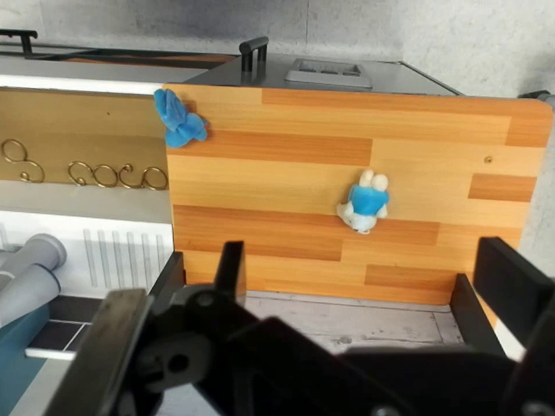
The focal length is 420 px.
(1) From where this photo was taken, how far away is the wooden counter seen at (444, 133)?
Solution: ~43.2 centimeters
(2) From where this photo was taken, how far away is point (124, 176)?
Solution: ~60.2 centimeters
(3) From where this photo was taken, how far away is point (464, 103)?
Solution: ~41.9 centimeters
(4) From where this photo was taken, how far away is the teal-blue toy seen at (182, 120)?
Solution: ~41.9 centimeters
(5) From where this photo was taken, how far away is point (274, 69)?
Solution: ~63.6 centimeters
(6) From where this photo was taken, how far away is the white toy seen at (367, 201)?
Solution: ~45.4 centimeters
